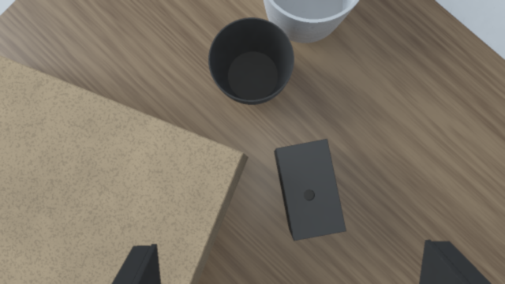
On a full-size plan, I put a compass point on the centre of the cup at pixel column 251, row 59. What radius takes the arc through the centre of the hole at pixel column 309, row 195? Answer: ~4.6 inches
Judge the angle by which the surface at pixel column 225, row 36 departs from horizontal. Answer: ~85°
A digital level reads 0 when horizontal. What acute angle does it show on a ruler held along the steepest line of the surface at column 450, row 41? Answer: ~0°
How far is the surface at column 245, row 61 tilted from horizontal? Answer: ~0°
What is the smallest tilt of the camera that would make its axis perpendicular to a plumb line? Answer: ~85°
